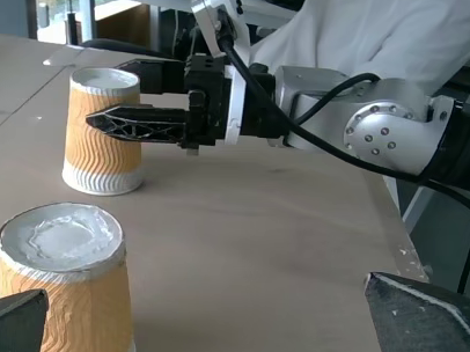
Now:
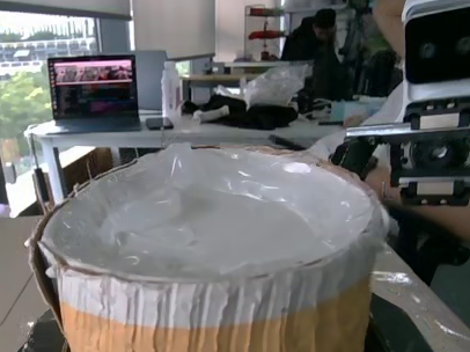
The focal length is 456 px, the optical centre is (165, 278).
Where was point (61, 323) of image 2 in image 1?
on the gripper
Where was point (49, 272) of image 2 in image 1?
on the gripper
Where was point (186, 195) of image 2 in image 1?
moved
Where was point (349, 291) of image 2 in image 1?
on the gripper
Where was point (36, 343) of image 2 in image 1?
on the gripper
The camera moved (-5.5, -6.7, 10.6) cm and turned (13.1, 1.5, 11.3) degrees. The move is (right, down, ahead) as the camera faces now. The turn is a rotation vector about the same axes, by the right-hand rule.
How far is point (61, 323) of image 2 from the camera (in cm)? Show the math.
In image 1: it moves with the camera, so can't triangulate
Estimated depth: about 6.9 cm
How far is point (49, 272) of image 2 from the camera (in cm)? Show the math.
In image 1: it moves with the camera, so can't triangulate
Estimated depth: about 6.5 cm
